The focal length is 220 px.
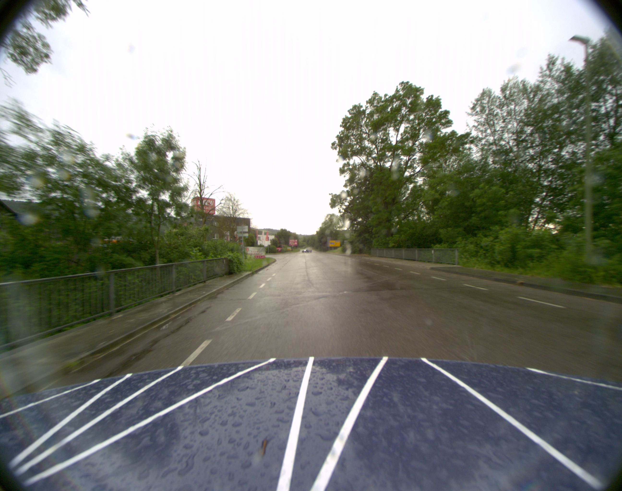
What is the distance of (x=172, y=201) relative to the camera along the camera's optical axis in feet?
41.2

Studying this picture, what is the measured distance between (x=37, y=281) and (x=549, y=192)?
3534cm

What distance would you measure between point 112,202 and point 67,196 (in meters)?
1.82

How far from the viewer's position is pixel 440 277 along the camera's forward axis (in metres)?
10.4

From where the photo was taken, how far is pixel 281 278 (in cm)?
1189

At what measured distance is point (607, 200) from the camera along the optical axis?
9165mm

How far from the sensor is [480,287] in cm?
801

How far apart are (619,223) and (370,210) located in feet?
72.3

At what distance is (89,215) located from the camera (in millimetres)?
7494

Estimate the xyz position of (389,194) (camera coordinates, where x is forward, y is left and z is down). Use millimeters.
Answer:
(22717, -8052, -5608)

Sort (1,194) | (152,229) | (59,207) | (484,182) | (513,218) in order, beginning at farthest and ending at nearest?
(484,182), (513,218), (152,229), (59,207), (1,194)

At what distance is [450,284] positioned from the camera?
8.79 metres

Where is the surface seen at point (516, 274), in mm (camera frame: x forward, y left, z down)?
(10198, -9521, 1241)

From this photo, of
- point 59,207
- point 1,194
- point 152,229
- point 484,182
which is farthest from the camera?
point 484,182

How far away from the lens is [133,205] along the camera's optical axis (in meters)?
10.2

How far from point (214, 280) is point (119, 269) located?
4212 mm

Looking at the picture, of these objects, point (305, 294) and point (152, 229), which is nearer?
point (305, 294)

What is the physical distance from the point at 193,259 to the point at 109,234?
4771mm

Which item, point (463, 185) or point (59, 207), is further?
point (463, 185)

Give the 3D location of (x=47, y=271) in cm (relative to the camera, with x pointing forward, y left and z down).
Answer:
(769, 931, 82)

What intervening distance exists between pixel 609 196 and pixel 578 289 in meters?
5.57

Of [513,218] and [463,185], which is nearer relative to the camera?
[513,218]

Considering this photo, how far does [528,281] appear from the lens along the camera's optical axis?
8496 mm
